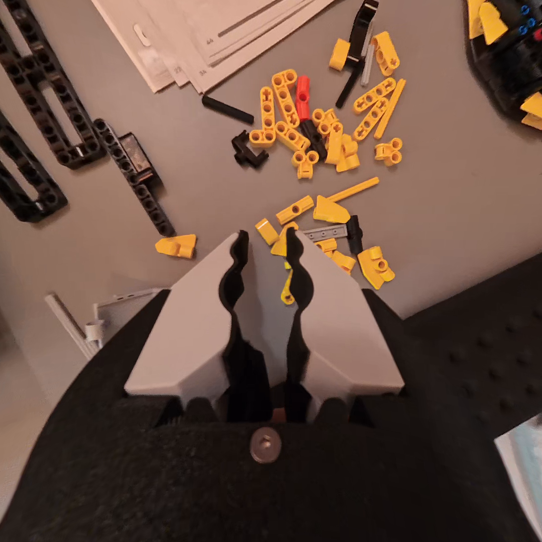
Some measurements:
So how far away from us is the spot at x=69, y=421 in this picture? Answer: about 2.3 inches
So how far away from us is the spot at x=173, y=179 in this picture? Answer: about 6.0 inches
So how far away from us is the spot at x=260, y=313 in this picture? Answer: about 6.6 inches
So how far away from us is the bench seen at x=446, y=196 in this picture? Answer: about 7.0 inches
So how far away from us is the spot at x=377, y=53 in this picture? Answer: about 6.2 inches
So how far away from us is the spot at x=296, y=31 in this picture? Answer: about 6.1 inches
